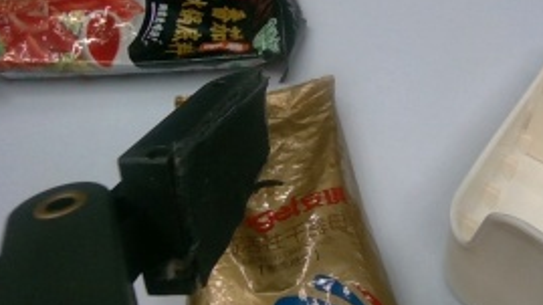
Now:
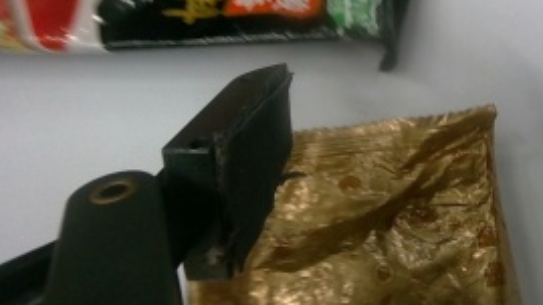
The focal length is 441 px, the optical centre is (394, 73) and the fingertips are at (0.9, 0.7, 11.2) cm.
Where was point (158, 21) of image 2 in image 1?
[163, 54]
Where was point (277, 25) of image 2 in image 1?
[226, 53]
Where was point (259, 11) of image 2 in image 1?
[216, 49]
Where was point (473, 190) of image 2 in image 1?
[322, 114]
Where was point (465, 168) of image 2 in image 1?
[319, 105]
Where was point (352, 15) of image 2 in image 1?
[265, 45]
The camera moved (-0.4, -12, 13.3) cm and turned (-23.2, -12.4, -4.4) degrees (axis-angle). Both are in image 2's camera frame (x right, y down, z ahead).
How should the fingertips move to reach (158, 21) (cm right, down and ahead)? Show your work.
In image 1: (163, 54)
Lens distortion: small
With the camera's turn undone = (163, 54) rotated by (23.2, 12.4, 4.4) degrees = (266, -144)
Parallax in y = -144 - 21 = -165 px
Pixels from centre = -144 - 73 = -217 px
Depth = (focal length · move down - pixels from centre · move ahead) / parallax = (441 · (-12) - (-217) · 13.3) / (-165) = (-5292 - (-2886.1)) / (-165) = -2405.9 / (-165) = 14.6 cm
Right of the camera = (x - centre x) · depth / focal length = (158 - 394) · 14.6 / 441 = -7.8 cm
Down from the camera = (y - centre y) · depth / focal length = (21 - 73) · 14.6 / 441 = -1.7 cm
Offset = (right, down, depth) - fingertips = (-7.8, -1.7, 14.6) - (0.9, 0.7, 11.2) = (-8.7, -2.4, 3.4) cm
Would closing now pinch that exact spot? no
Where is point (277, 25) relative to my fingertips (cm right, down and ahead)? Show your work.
In image 1: (226, 53)
Lens distortion: small
With the camera's turn undone = (226, 53) rotated by (23.2, 12.4, 4.4) degrees = (327, -144)
Parallax in y = -144 - 25 = -169 px
Pixels from centre = -144 - 73 = -217 px
Depth = (focal length · move down - pixels from centre · move ahead) / parallax = (441 · (-12) - (-217) · 13.3) / (-169) = (-5292 - (-2886.1)) / (-169) = -2405.9 / (-169) = 14.2 cm
Right of the camera = (x - centre x) · depth / focal length = (277 - 394) · 14.2 / 441 = -3.8 cm
Down from the camera = (y - centre y) · depth / focal length = (25 - 73) · 14.2 / 441 = -1.5 cm
Offset = (right, down, depth) - fingertips = (-3.8, -1.5, 14.2) - (0.9, 0.7, 11.2) = (-4.7, -2.2, 3.0) cm
Would closing now pinch that exact spot? no
